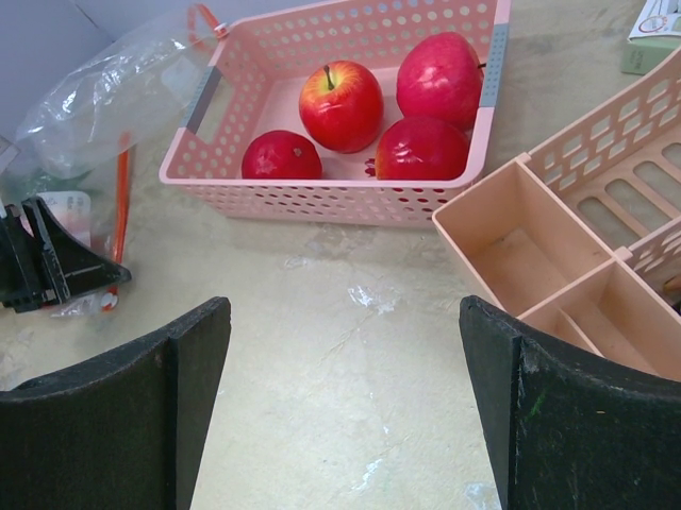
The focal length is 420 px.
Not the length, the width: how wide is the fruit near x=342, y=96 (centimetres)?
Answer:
Probably around 7.6 cm.
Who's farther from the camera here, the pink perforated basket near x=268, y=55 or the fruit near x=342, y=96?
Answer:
The pink perforated basket, I'd say.
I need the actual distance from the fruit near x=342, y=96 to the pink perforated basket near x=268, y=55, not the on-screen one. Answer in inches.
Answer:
6.8 in or so.
